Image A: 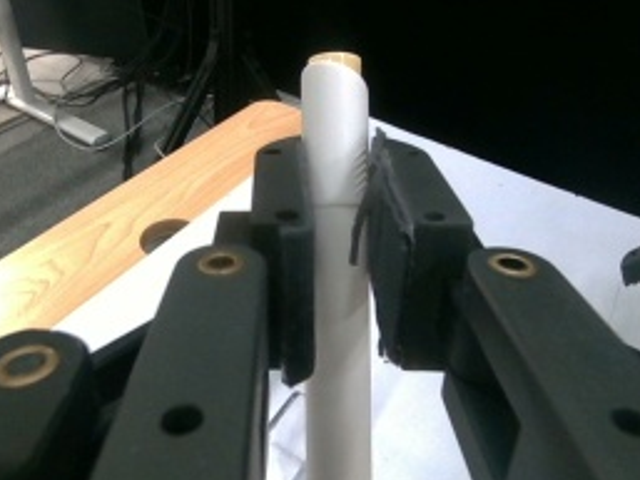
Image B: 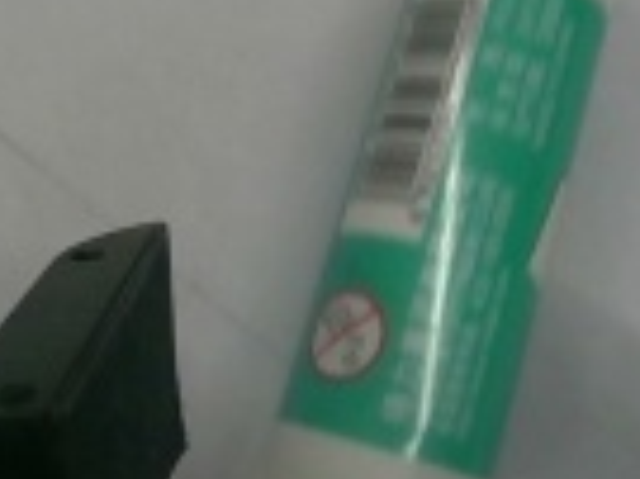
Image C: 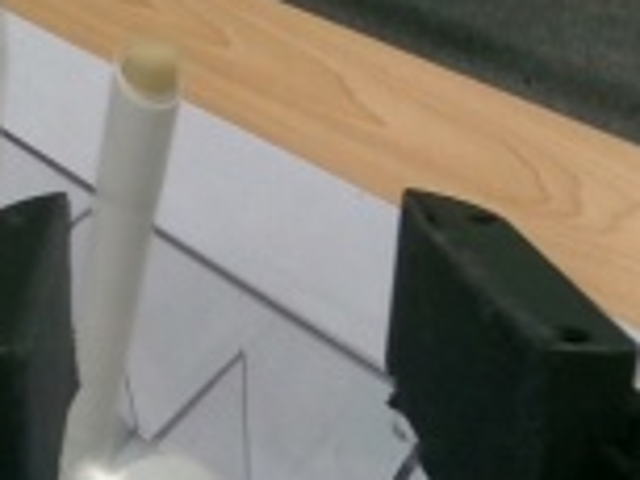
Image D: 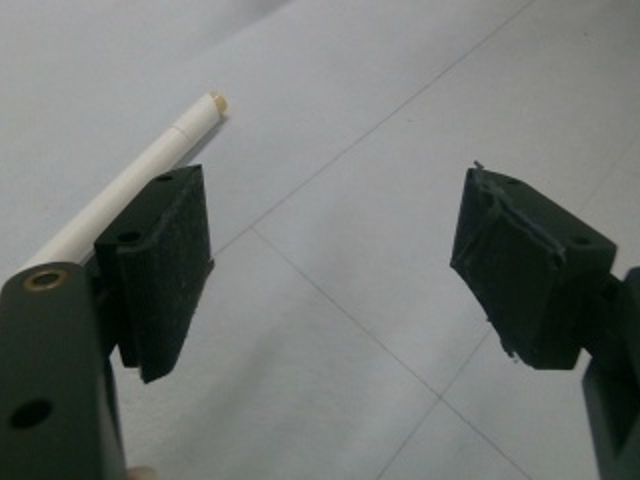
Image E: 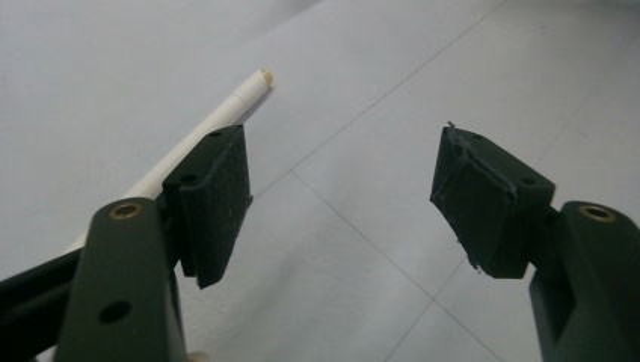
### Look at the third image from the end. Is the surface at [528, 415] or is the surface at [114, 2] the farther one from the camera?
The surface at [114, 2]

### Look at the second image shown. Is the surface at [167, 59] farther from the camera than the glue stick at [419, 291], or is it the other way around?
The surface at [167, 59]

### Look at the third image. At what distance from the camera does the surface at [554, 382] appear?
78mm

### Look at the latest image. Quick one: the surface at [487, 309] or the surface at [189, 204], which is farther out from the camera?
The surface at [487, 309]

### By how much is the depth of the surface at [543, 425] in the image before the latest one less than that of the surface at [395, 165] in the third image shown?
220mm

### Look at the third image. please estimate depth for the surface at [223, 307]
177mm

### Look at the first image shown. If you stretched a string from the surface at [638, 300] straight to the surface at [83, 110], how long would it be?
1702mm

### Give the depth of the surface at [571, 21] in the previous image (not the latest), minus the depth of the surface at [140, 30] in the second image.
117mm

